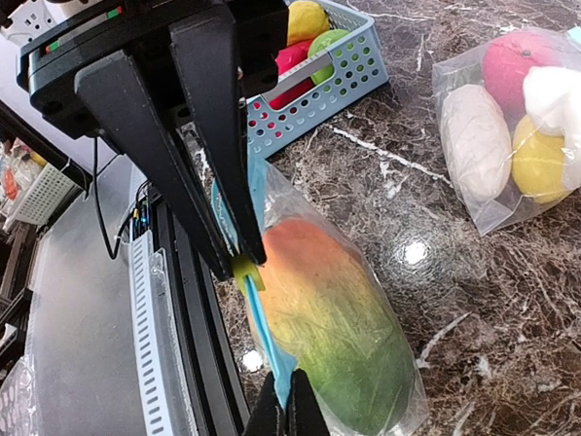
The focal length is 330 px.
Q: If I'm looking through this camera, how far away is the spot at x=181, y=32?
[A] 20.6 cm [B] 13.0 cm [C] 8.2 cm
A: C
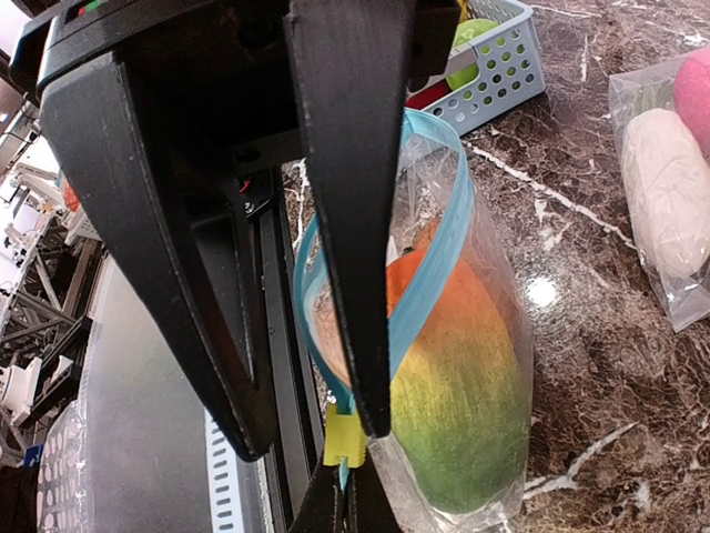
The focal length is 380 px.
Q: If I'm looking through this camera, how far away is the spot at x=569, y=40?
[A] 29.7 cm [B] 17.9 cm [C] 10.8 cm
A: A
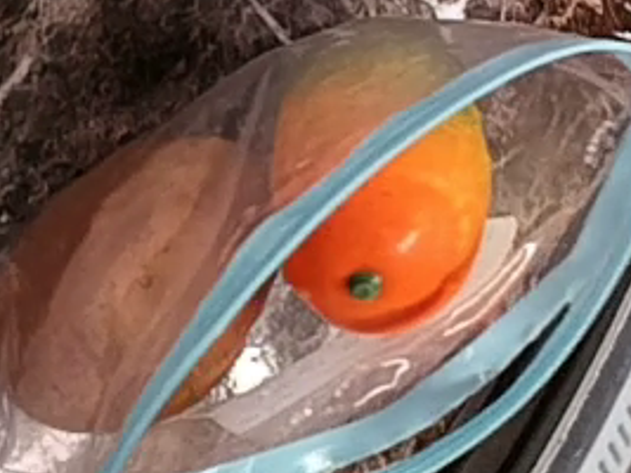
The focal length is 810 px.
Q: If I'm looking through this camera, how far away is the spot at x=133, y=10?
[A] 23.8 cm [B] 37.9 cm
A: A
